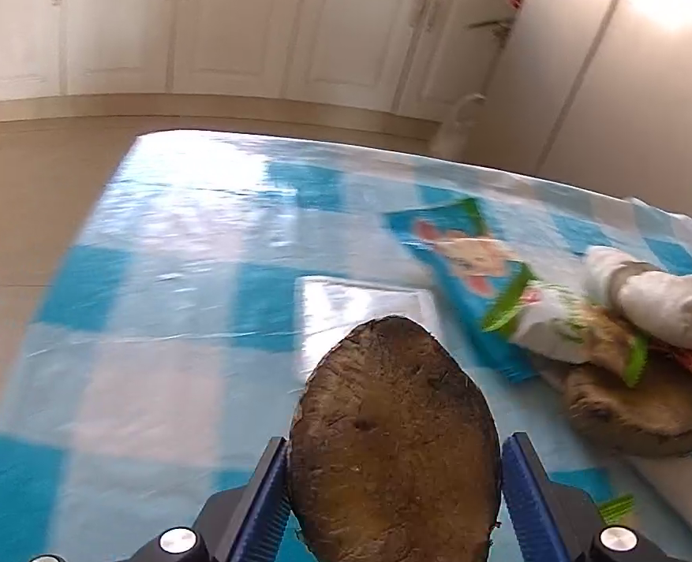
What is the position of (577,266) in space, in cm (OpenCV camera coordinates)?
(15.8, -1.2, 30.7)

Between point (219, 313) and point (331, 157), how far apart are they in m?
0.17

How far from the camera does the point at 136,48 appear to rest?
1380mm

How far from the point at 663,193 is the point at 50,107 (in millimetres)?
1840

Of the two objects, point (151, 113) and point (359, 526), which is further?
point (151, 113)

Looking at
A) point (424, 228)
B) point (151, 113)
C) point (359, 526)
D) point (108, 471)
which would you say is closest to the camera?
point (359, 526)

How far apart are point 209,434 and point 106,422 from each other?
41 mm

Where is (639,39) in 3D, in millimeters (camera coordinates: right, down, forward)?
(520, -465, 692)

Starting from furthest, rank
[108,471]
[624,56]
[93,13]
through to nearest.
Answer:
[93,13] > [624,56] > [108,471]

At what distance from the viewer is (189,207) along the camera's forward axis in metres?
0.27

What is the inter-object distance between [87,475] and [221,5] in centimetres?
156.5

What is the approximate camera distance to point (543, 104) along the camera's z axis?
1016 mm

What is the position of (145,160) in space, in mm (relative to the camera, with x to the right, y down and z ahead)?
(-135, -82, 299)

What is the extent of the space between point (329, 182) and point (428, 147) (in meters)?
1.50

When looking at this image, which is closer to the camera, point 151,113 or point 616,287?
point 616,287

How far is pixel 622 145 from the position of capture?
754 millimetres

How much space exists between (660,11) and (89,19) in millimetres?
1584

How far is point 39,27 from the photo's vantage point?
1.23 metres

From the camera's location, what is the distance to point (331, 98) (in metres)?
1.63

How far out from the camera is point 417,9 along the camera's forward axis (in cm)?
142.6

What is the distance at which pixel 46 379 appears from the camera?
0.542 ft

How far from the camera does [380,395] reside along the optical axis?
12.9 cm

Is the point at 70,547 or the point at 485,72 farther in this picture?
the point at 485,72
